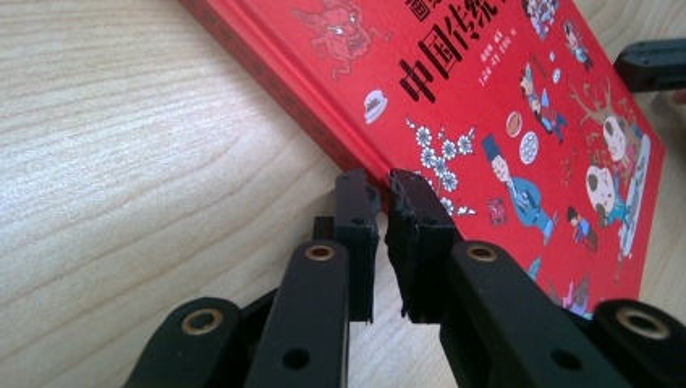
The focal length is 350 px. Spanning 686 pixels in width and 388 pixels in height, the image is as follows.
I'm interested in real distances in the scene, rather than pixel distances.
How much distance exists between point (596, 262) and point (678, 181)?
16.2 centimetres

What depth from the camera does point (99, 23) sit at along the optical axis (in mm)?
86

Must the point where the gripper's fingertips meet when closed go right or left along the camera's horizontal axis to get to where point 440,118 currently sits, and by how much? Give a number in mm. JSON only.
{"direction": "right", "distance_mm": 23}

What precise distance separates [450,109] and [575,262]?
0.290 feet

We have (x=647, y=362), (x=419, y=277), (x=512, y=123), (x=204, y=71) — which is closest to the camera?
(x=647, y=362)

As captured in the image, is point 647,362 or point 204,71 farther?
point 204,71

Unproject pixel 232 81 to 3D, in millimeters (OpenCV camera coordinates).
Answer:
(-32, -32, 100)

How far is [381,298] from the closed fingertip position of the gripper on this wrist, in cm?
3.1

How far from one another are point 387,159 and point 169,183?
0.058m

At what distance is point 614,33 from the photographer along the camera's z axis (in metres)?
0.241

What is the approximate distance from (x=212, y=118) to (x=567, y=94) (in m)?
0.170

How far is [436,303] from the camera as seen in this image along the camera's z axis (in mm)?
77

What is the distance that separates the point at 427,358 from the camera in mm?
117

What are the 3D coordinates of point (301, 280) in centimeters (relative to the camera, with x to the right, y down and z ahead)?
(-0.7, 1.5, 6.2)

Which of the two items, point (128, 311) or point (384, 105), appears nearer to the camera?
point (128, 311)

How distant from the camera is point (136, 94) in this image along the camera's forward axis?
0.286 feet

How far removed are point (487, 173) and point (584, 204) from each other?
0.072m

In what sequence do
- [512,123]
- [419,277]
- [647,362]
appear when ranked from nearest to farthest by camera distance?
[647,362] → [419,277] → [512,123]

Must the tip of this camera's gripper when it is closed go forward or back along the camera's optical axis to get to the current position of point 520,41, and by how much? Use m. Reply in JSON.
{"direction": "forward", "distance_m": 0.050}

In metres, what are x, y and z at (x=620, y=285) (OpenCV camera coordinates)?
(0.134, 0.044, 0.168)

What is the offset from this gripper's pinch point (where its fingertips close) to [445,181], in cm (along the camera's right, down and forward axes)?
(2.3, -0.6, 0.0)

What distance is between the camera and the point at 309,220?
0.343 ft

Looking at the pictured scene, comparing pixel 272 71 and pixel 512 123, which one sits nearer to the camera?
pixel 272 71

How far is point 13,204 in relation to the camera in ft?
0.237

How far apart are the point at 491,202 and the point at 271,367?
0.101 meters

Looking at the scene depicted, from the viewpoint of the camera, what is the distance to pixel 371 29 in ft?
0.351

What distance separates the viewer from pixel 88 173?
0.079 metres
